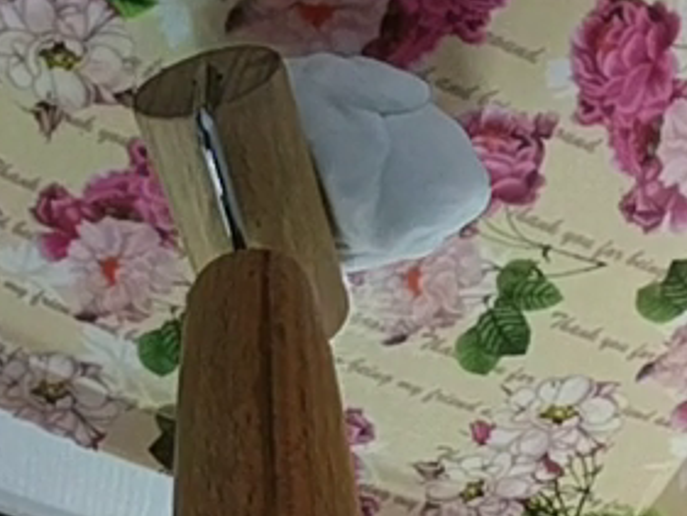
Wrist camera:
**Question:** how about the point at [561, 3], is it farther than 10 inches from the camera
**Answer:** no

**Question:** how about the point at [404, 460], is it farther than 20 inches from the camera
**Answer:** no

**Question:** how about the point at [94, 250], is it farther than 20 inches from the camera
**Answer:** no

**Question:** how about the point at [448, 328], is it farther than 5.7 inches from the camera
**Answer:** yes

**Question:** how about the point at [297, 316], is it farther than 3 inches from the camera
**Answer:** yes

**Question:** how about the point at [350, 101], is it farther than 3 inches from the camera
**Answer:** yes

